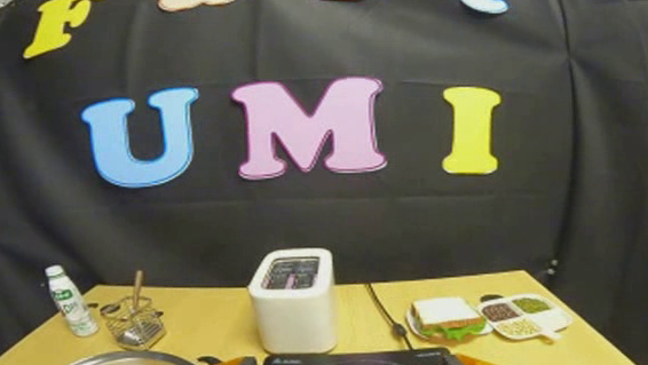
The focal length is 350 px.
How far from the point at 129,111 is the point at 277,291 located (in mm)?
632

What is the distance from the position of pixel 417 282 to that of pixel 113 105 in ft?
3.00

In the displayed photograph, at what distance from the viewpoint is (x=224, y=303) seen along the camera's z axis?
0.71 metres

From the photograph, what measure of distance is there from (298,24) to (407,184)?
0.51 meters

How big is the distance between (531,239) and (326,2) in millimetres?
901

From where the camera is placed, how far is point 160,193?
30.66 inches

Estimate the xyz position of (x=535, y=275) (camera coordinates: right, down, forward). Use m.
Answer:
(0.635, 0.289, 0.863)

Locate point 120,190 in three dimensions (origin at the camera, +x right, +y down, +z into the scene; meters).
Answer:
(-0.520, -0.004, 0.770)

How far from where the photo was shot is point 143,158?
2.503 feet

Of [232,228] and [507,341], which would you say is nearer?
[507,341]

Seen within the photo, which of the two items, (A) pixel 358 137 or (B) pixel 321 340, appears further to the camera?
(A) pixel 358 137

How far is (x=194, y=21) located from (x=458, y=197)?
0.84m

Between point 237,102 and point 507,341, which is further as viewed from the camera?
point 237,102

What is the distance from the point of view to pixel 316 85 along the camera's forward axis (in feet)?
2.48

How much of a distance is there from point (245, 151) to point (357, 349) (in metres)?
0.53

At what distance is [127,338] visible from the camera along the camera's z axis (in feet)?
1.58

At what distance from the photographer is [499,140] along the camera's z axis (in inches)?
31.24

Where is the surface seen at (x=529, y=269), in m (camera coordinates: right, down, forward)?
(0.604, 0.265, 0.856)

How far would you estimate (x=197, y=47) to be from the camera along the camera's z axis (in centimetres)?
72.8

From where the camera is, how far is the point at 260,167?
0.78 meters

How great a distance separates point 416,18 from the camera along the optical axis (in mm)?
736
